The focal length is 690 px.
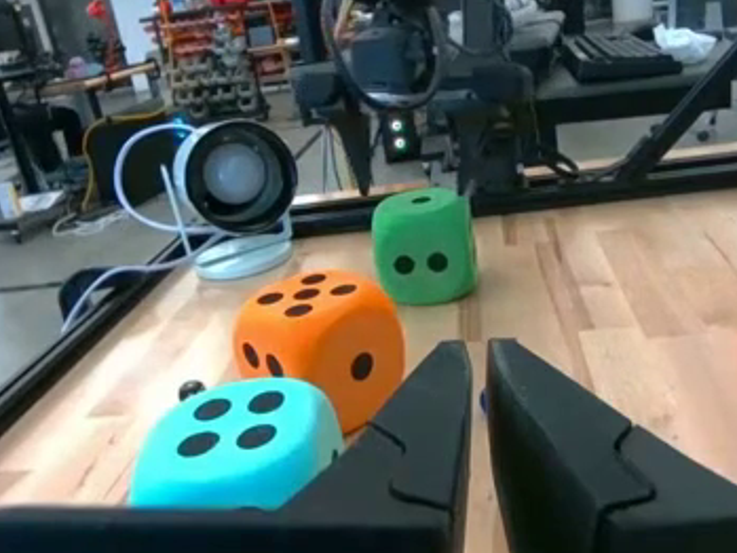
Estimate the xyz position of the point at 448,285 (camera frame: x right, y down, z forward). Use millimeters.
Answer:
(66, 7, 558)

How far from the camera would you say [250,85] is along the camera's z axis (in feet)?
15.031

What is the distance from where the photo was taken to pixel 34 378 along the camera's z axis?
54.0 centimetres

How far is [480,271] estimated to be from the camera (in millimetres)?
614

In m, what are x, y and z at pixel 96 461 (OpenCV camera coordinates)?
(-0.169, 0.115, 0.445)

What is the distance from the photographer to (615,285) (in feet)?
1.768

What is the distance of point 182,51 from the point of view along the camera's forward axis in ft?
15.003

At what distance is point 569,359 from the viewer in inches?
17.79

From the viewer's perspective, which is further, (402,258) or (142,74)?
(142,74)

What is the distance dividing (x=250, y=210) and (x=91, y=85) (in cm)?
431.6

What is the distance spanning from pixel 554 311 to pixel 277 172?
30.0cm

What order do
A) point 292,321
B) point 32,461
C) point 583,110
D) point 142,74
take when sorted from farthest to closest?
point 142,74
point 583,110
point 32,461
point 292,321

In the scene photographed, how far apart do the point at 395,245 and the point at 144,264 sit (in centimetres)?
29.3

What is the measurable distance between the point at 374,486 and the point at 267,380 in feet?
0.911

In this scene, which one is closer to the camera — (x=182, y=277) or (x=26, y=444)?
(x=26, y=444)

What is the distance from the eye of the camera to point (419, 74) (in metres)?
0.491

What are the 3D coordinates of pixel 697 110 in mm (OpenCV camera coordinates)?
(350, -176, 695)

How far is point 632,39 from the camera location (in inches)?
47.03

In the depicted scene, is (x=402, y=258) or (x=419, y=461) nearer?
(x=419, y=461)

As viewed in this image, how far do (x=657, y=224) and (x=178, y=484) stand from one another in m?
0.526

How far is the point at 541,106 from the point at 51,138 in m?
4.290

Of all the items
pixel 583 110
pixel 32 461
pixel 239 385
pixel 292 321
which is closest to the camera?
pixel 239 385

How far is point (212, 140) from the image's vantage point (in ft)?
2.133
